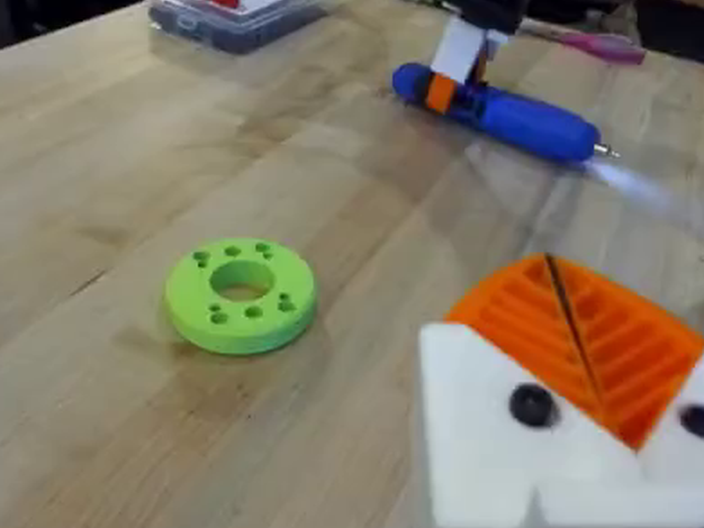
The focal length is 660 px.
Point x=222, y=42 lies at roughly 71 cm from the camera.
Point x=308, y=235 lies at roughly 47 cm from the camera.
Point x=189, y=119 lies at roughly 59 cm from the camera.
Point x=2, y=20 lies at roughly 294 cm from the camera.
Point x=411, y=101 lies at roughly 65 cm from the camera.
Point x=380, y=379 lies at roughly 37 cm from the camera.
